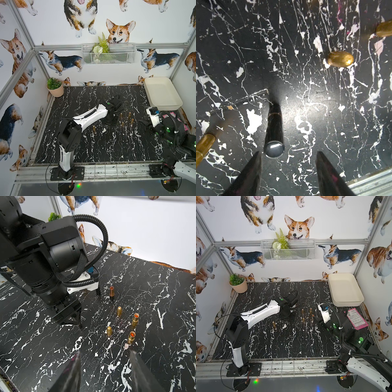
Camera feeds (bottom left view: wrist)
<question>Is the separation between the cluster stand uncapped gold lipsticks @ 112,291 and the tool tip below 21 cm?</question>
<answer>Nope</answer>
